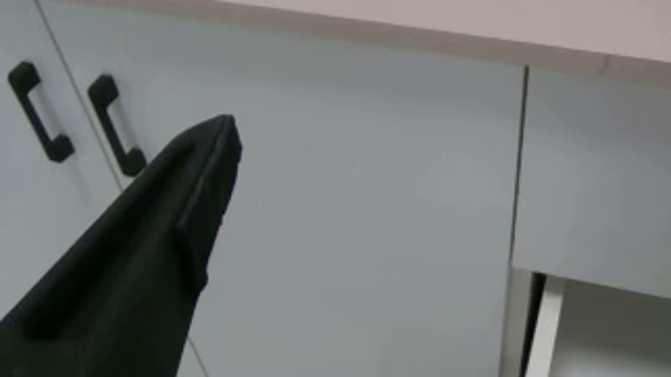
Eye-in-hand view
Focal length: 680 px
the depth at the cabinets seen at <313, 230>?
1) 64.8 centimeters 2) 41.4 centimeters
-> 1) 64.8 centimeters
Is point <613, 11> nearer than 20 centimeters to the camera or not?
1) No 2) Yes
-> 1) No
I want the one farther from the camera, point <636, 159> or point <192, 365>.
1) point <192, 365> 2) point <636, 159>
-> 1) point <192, 365>
